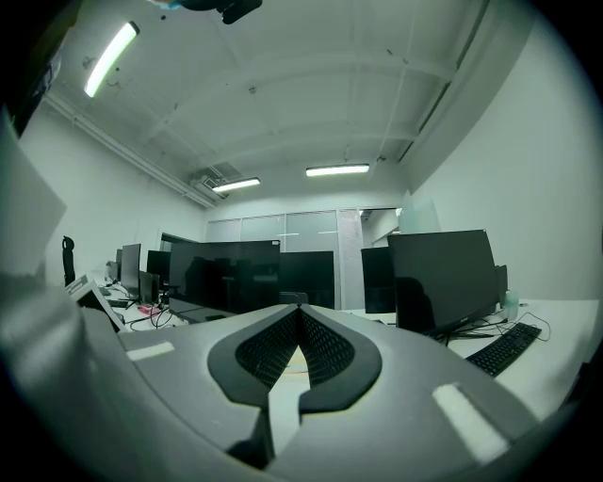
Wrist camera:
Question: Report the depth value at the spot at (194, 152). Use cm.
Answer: 215.2 cm

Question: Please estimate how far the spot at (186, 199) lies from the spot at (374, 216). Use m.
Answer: 4.577 m

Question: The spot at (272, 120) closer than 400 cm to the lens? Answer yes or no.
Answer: yes

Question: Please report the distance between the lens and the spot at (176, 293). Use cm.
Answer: 51.3 cm

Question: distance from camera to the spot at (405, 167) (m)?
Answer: 2.688 m

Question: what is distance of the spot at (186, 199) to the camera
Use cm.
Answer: 296.0 cm

